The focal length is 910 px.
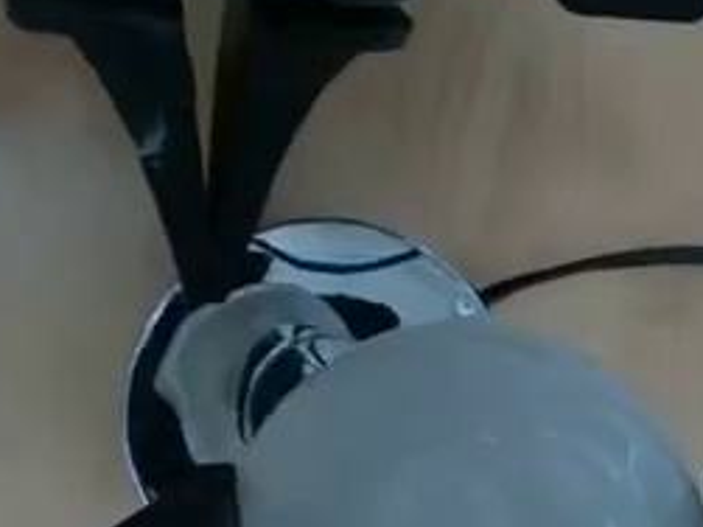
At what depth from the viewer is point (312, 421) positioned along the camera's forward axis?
106 millimetres

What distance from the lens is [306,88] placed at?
0.594 ft

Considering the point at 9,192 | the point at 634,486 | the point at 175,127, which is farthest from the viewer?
the point at 9,192

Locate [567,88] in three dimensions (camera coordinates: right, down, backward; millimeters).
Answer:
(60, -48, -255)

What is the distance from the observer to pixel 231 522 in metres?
0.095

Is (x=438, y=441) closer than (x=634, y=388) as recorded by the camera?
Yes

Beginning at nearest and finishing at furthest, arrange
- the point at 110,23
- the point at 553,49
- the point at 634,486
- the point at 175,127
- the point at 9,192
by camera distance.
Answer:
the point at 634,486, the point at 110,23, the point at 175,127, the point at 9,192, the point at 553,49

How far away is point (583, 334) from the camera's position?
25.9 centimetres

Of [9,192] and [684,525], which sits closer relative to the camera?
[684,525]

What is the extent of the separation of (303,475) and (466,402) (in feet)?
0.066

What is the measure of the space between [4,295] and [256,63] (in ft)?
0.312

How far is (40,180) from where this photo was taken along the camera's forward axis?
22.6cm

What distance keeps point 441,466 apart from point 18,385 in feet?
0.518

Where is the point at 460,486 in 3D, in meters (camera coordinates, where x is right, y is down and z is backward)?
(0.012, 0.024, -0.097)

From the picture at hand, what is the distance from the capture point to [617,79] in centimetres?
25.7

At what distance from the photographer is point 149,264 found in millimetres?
231

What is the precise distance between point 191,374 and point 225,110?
68 mm

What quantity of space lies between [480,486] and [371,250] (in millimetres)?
140

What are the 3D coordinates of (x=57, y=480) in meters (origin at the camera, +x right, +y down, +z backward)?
(-0.074, 0.055, -0.228)

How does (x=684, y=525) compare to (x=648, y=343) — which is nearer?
(x=684, y=525)

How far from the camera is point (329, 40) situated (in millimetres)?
170

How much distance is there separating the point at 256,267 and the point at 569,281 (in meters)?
0.091

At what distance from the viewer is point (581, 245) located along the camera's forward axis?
0.258m
